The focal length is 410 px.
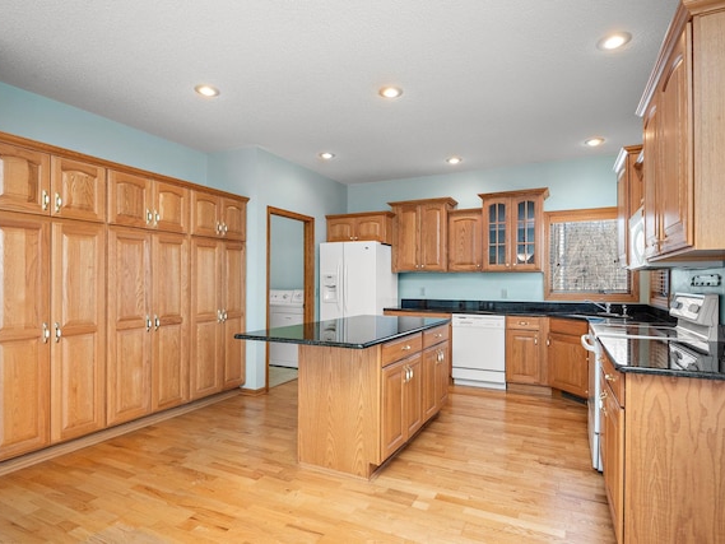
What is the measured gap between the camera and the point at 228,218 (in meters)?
4.30

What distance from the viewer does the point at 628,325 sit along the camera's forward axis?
303 centimetres

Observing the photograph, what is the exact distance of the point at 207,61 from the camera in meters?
2.72

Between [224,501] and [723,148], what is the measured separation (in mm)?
2866

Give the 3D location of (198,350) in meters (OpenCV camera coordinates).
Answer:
(-1.57, 0.76, 3.97)

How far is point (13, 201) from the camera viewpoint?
2.65 meters

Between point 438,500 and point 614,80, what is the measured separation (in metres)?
3.02

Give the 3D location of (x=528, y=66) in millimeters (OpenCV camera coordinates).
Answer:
(1105, -1366, 2722)

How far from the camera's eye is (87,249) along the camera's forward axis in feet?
10.1

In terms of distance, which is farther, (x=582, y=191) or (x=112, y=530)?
(x=582, y=191)

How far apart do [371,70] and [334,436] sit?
2.44 meters

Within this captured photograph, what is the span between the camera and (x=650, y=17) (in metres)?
2.18

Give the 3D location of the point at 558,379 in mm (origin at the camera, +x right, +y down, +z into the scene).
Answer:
(2058, 1122, 4275)

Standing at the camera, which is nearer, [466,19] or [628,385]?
[628,385]

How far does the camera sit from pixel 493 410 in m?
3.91

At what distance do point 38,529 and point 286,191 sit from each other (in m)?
3.72

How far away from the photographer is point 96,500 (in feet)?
7.70

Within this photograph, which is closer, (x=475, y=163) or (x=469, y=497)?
(x=469, y=497)

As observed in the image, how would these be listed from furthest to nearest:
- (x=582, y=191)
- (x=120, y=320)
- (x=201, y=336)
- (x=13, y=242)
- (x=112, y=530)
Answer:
(x=582, y=191), (x=201, y=336), (x=120, y=320), (x=13, y=242), (x=112, y=530)

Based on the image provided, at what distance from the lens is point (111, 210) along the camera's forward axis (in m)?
3.24

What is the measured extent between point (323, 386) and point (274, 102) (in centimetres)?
226

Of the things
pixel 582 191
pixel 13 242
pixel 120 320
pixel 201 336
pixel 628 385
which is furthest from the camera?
pixel 582 191

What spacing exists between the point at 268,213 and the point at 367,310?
1.68m
